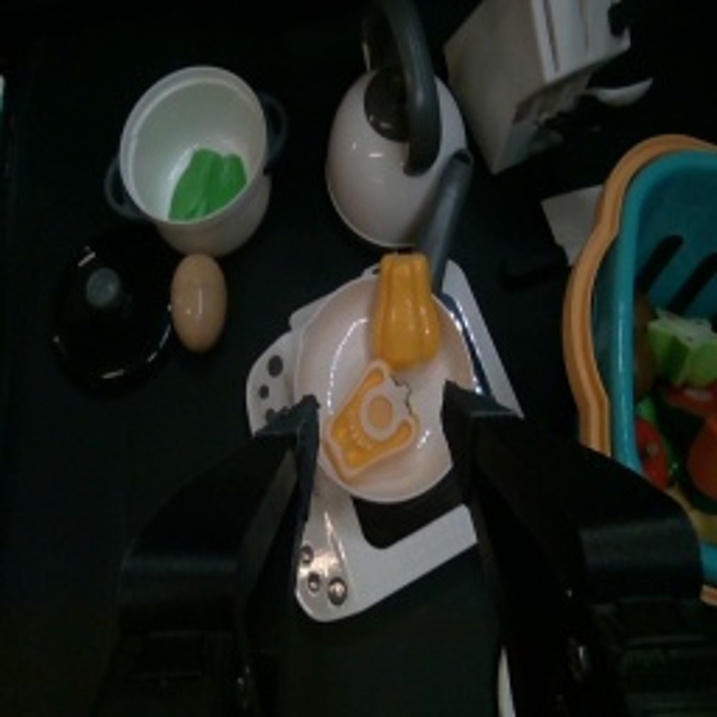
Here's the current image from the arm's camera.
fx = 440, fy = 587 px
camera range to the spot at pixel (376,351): 29.9 centimetres
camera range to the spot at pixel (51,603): 31.2 centimetres
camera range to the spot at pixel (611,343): 22.9 centimetres
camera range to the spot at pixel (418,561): 28.6 centimetres
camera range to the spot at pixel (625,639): 6.7 centimetres
